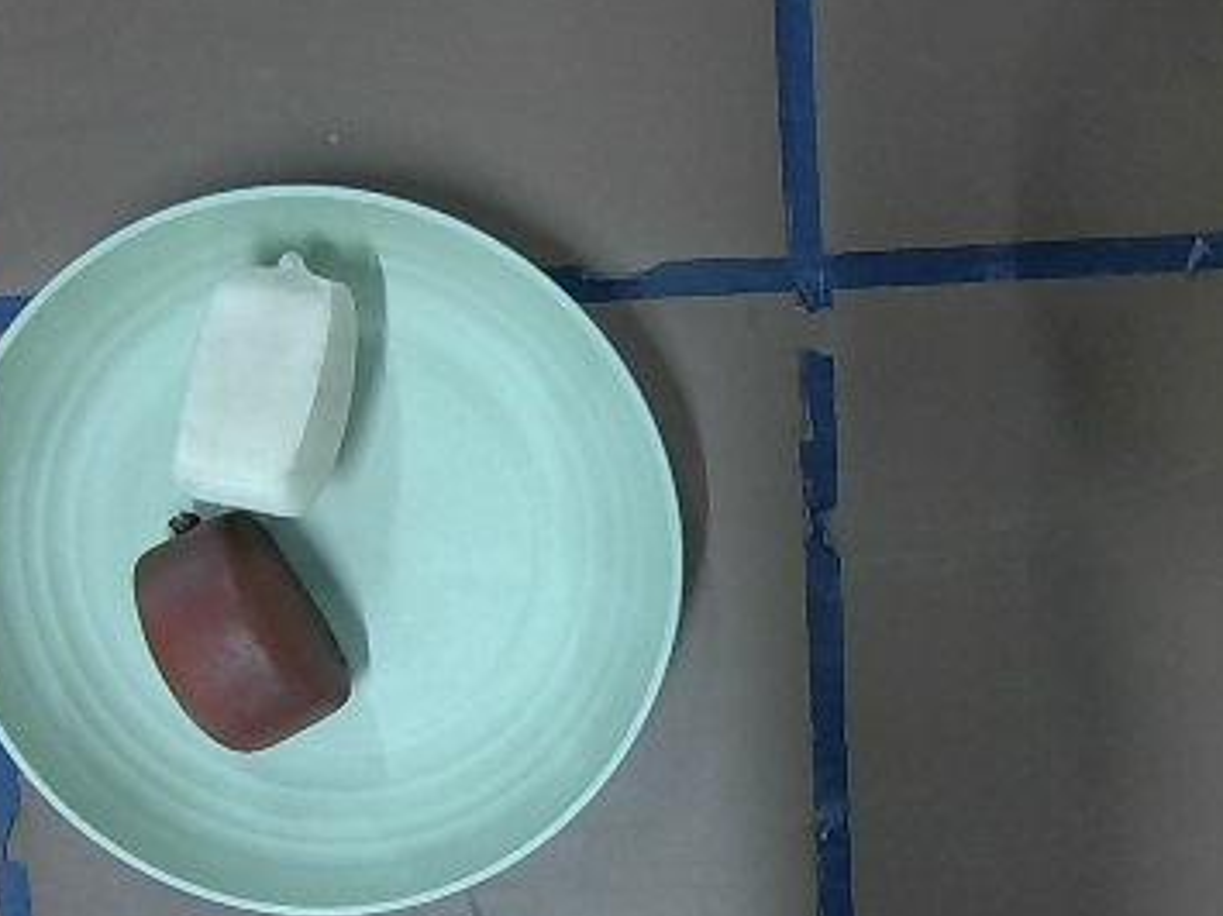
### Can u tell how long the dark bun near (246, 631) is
62 mm

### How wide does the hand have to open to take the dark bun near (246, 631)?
43 mm

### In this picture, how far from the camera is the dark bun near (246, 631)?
419 mm

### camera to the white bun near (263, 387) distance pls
413 mm

